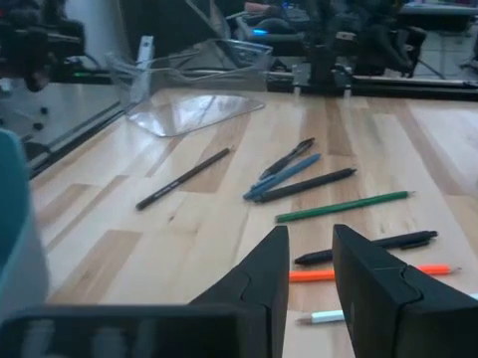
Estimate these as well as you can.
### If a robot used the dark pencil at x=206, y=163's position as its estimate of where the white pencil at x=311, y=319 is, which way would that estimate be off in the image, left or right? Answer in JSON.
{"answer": "left"}

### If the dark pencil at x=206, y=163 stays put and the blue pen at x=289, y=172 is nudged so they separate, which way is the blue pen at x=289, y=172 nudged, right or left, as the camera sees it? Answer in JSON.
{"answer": "right"}

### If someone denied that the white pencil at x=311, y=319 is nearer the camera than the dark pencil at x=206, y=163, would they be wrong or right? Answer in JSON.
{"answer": "wrong"}

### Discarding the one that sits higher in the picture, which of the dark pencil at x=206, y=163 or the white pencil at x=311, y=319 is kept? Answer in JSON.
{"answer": "the white pencil"}

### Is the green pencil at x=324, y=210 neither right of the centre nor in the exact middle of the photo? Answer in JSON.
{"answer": "no"}

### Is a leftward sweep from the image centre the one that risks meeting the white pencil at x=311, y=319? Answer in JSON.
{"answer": "no"}

